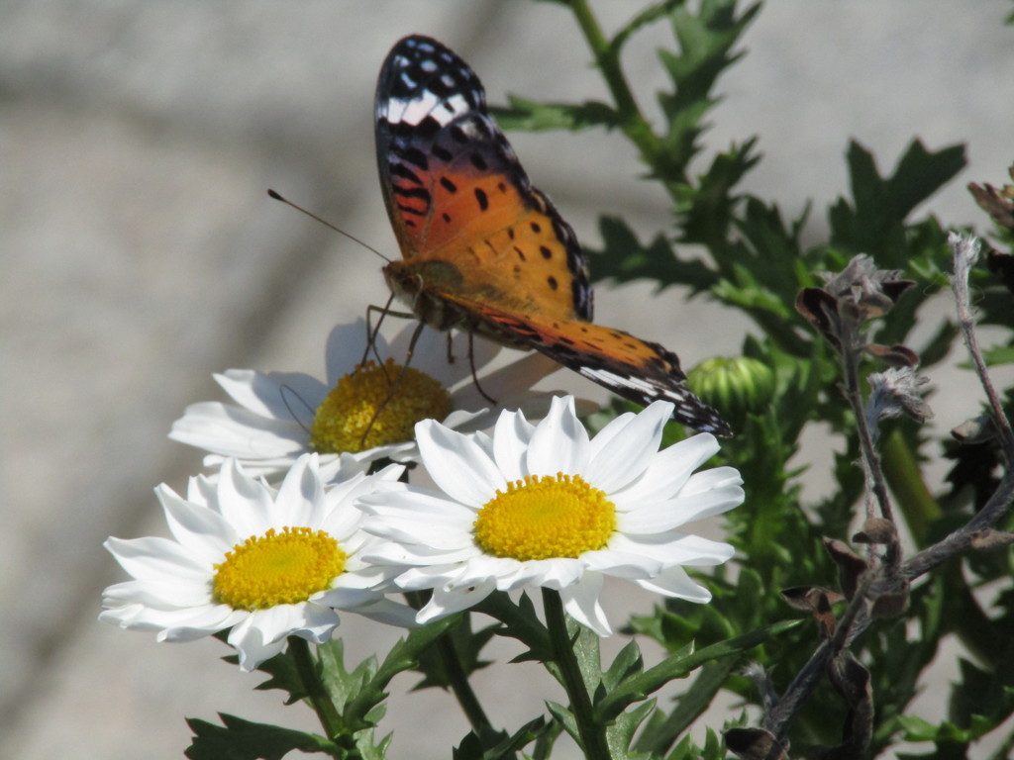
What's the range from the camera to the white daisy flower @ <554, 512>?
174 mm.
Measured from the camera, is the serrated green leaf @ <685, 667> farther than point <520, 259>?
Nope.
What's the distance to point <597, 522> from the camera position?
175 mm.
